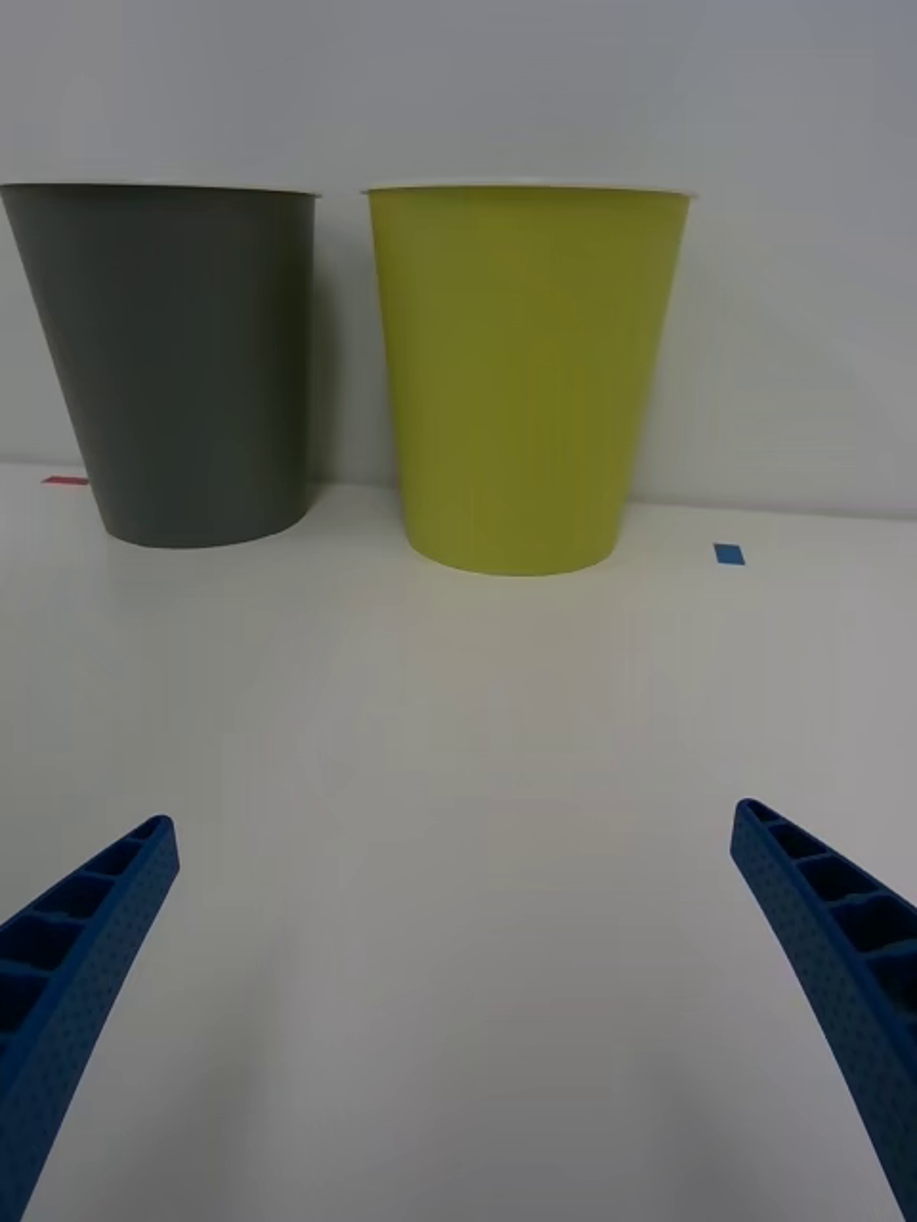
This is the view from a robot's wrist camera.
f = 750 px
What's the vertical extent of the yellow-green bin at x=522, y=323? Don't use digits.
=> Twenty-two centimetres
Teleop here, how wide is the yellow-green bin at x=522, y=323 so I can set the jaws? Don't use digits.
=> Sixteen centimetres
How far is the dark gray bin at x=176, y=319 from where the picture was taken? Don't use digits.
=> Forty-five centimetres
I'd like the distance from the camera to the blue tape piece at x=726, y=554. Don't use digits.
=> Fifty-four centimetres
